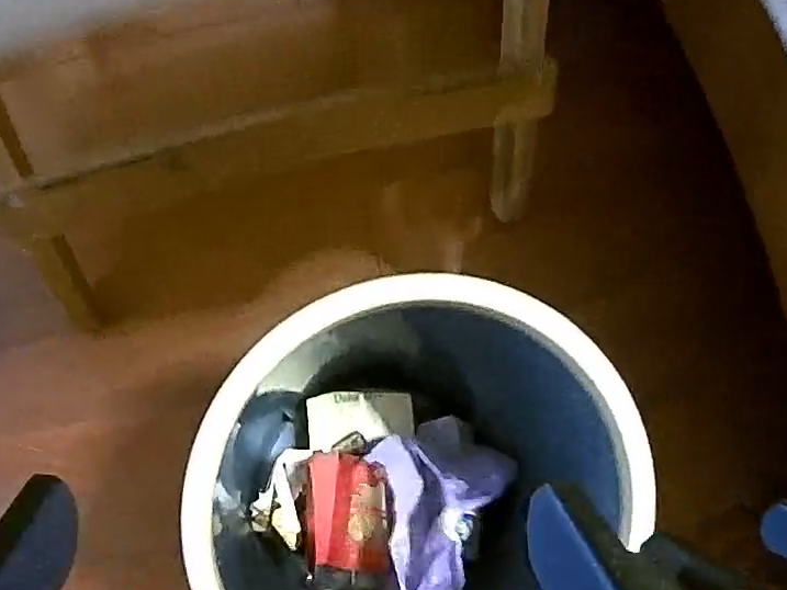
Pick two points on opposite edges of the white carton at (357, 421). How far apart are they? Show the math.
Actual size: about 7.6 cm
Edges: (306, 421), (414, 421)
Apparent size = 414 - 306 = 108 px
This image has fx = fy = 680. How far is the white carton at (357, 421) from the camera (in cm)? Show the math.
Depth = focal length * actual size / apparent size = 680 * 7.6 / 108 = 47.9 cm
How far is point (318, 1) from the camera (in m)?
0.634
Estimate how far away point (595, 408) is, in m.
0.323
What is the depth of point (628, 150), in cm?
59.9
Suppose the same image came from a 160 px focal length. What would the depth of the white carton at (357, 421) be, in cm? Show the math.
Depth = focal length * actual size / apparent size = 160 * 7.6 / 108 = 11.3 cm
